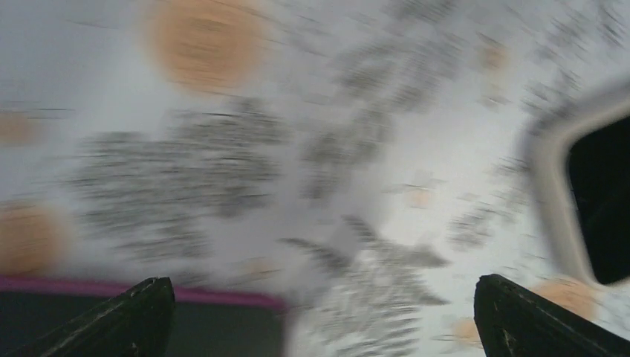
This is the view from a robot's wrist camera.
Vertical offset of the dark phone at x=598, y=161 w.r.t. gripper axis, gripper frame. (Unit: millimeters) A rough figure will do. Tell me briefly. The dark phone at x=598, y=161 is 23 mm up.
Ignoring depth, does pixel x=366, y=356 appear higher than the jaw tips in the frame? No.
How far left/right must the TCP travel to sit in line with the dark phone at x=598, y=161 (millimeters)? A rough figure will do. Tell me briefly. That's 111 mm to the right.
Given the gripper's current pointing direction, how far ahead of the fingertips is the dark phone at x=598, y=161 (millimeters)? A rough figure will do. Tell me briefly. 48 mm forward.
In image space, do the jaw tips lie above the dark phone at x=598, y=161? No.
